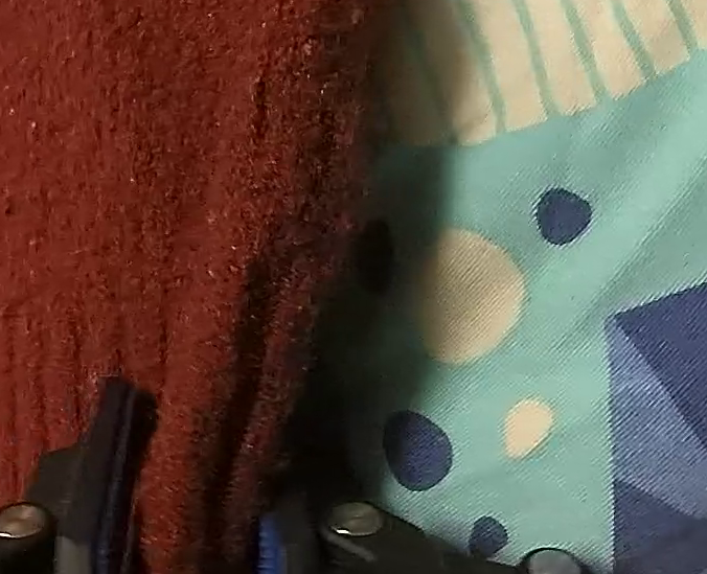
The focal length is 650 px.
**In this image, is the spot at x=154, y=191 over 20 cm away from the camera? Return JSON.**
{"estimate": false}

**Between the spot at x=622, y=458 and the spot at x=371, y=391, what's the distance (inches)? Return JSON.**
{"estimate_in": 1.6}

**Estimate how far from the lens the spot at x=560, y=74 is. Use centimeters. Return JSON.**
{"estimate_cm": 9.0}

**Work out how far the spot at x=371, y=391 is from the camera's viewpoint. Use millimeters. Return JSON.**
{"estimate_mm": 105}

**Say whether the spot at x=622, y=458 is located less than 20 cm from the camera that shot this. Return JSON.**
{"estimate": true}

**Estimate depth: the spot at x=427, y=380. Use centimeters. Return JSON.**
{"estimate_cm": 10.0}

